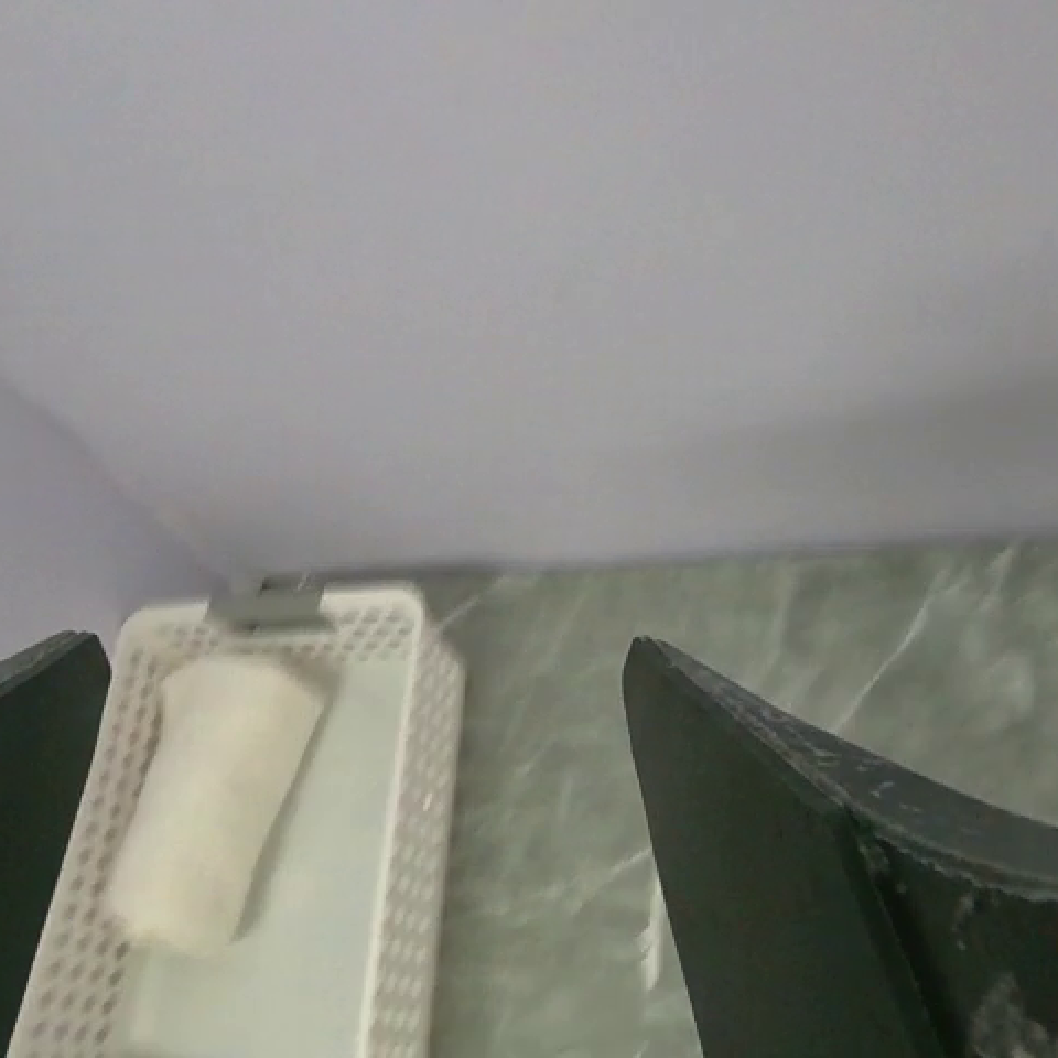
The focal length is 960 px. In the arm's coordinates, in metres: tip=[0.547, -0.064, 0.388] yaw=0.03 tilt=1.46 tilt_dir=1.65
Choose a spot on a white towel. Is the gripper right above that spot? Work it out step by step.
White towel: at (243, 706)
Where the gripper would land: (737, 969)
Gap right in the image ≈ -0.242 m
Gap up in the image ≈ 0.145 m
Image right, in the arm's axes = (cos(yaw), sin(yaw)) = (cos(0.03), sin(0.03)) = (1.000, 0.030)
Image up, in the arm's axes = (-sin(yaw), cos(yaw)) = (-0.030, 1.000)
Move = gap right × image right + gap up × image up = -0.242 × (1.000, 0.030) + 0.145 × (-0.030, 1.000) = (-0.246, 0.138) m
Target = tip + move = (0.547, -0.064) + (-0.246, 0.138) = (0.301, 0.074) m
Length of the move = √((-0.246)² + 0.138²) = 0.282 m
Lined up (within 0.02 m)? 0.282 ≥ 0.02, so no
